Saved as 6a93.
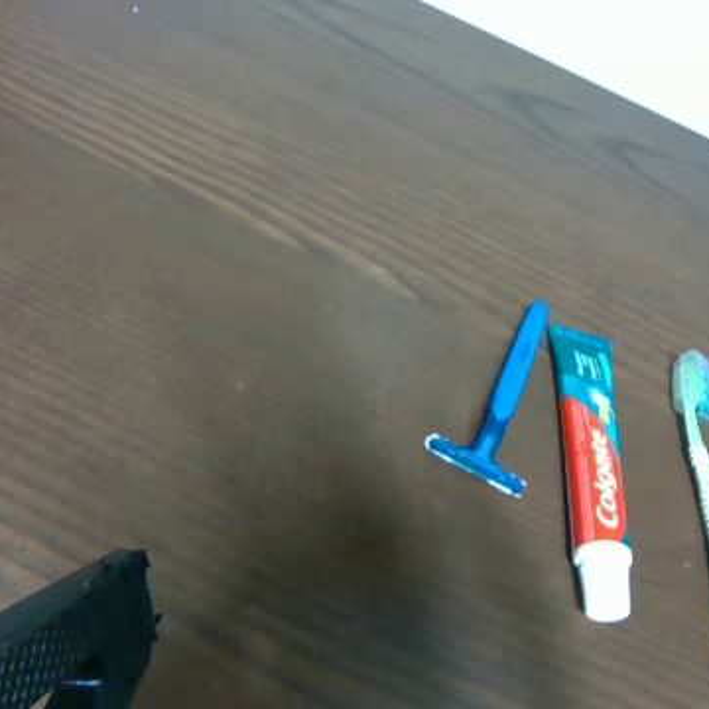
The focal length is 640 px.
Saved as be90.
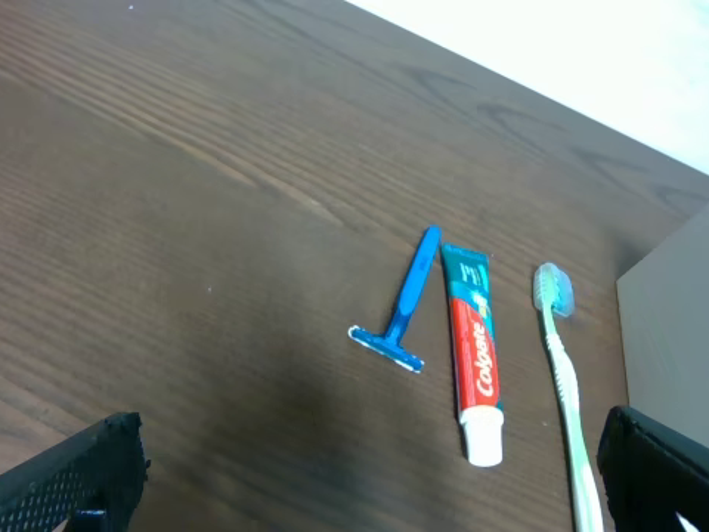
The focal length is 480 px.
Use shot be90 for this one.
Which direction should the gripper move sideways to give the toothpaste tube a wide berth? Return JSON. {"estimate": "left"}
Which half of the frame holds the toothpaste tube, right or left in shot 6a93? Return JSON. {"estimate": "right"}
